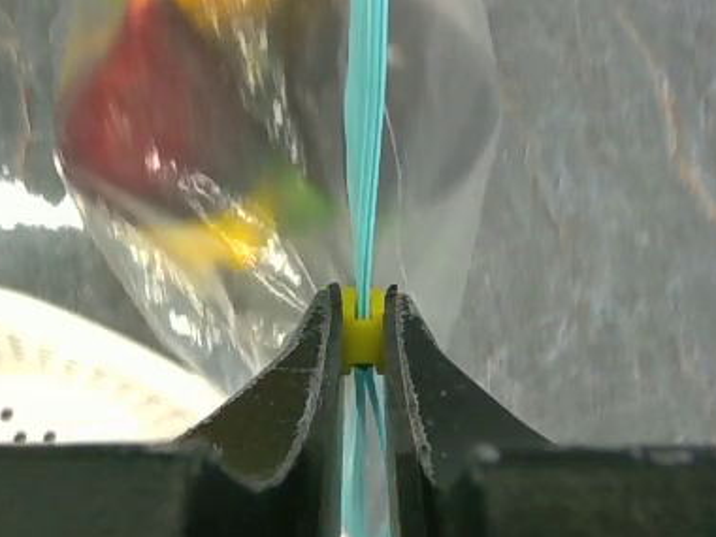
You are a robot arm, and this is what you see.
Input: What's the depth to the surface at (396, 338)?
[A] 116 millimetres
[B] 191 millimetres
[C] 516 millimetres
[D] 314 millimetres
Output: [A] 116 millimetres
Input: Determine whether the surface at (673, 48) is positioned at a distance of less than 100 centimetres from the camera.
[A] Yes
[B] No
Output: [A] Yes
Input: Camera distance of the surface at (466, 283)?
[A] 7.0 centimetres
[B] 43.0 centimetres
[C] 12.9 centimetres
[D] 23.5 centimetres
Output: [B] 43.0 centimetres
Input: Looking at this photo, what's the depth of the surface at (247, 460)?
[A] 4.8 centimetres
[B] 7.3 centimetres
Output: [B] 7.3 centimetres
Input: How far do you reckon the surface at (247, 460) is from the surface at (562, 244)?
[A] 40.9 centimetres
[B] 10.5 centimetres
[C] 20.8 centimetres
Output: [A] 40.9 centimetres
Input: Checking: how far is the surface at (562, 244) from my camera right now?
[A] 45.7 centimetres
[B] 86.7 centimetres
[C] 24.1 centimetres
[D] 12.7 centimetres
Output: [A] 45.7 centimetres
